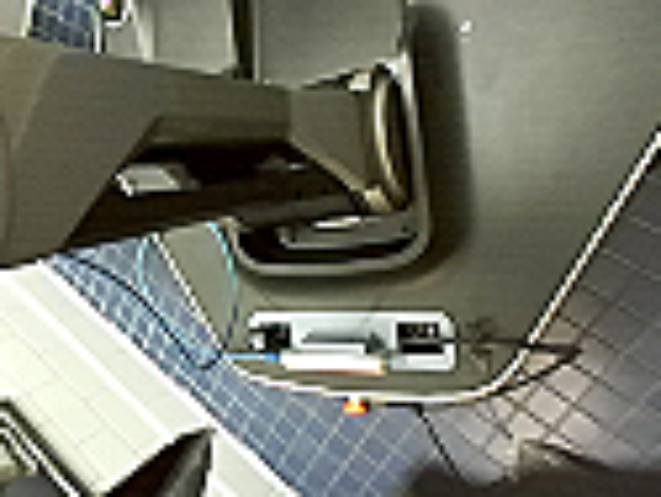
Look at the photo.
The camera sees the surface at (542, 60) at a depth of 38.2 cm.
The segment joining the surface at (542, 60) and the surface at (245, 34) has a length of 31.2 cm.
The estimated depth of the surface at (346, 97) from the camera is 35.9 cm.
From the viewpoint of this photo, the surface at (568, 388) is 71.5 cm away.
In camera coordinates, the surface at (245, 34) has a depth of 52.1 cm.
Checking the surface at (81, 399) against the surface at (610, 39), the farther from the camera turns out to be the surface at (81, 399).
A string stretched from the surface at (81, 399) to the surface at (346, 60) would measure 92.3 cm.
